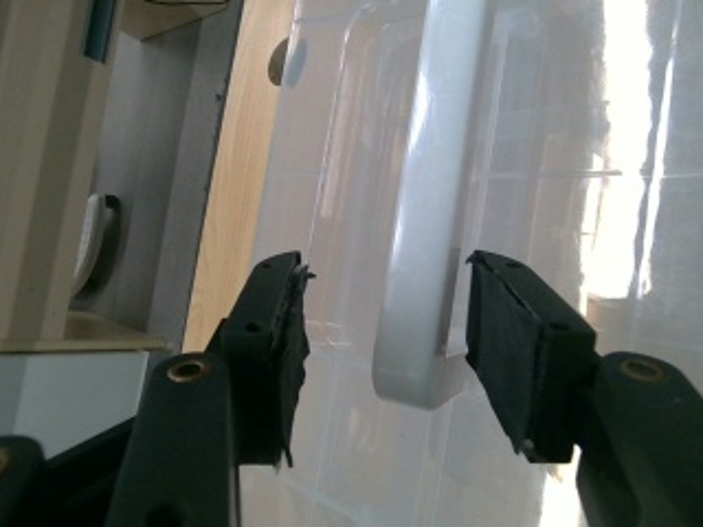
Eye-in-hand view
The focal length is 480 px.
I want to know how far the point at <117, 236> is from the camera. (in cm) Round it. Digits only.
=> 178
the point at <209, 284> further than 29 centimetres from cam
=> Yep.
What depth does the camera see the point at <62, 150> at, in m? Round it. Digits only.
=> 1.23
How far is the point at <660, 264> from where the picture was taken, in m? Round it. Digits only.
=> 0.25
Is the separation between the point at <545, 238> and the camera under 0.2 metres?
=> Nope.
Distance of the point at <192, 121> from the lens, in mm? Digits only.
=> 1580
